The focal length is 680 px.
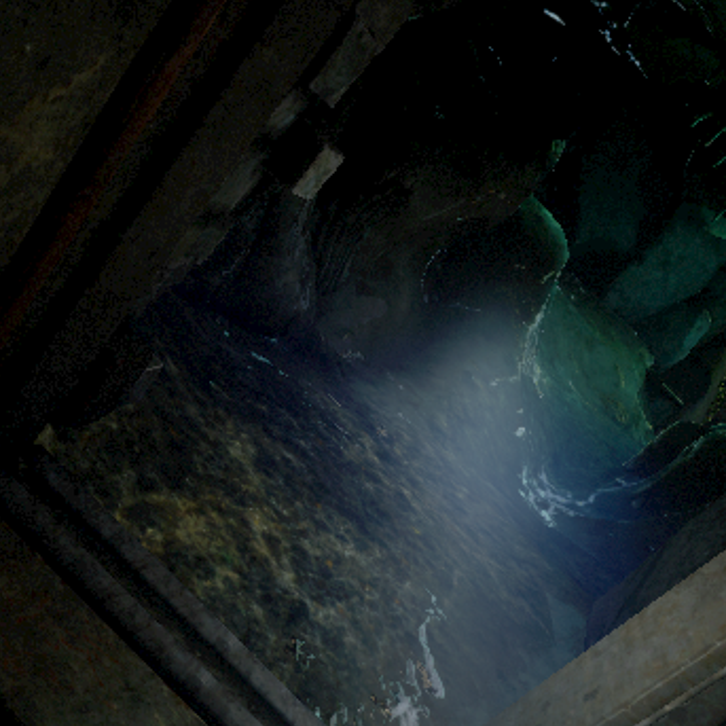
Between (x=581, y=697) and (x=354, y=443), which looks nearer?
(x=581, y=697)

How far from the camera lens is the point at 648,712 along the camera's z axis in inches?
90.2

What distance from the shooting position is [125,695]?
245 centimetres

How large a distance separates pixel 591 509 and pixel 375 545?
8990 millimetres

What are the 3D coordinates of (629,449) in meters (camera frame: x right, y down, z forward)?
(7.94, 2.76, 21.01)

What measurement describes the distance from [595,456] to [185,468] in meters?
13.7

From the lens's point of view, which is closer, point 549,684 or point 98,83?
point 98,83

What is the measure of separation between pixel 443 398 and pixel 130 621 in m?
9.07

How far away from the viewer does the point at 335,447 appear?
6.54 meters

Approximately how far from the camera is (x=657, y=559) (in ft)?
22.7

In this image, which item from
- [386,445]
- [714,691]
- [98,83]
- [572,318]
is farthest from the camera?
[572,318]

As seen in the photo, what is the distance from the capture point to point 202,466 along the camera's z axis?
4.35 meters

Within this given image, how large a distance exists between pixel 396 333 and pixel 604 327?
15.6m

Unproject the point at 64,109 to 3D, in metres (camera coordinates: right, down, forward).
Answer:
(-0.60, -0.50, 1.38)

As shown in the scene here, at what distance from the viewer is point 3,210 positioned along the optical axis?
143cm

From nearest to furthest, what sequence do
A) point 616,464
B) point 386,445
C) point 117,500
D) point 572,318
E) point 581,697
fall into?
1. point 581,697
2. point 117,500
3. point 386,445
4. point 616,464
5. point 572,318

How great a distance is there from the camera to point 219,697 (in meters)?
2.80

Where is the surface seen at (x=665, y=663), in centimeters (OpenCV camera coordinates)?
(104, 105, 233)

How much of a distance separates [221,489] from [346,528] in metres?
1.25

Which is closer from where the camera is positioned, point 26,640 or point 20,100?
point 20,100

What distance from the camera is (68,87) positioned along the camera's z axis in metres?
1.35

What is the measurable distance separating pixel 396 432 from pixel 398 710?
5.21 m

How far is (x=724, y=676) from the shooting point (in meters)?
2.20
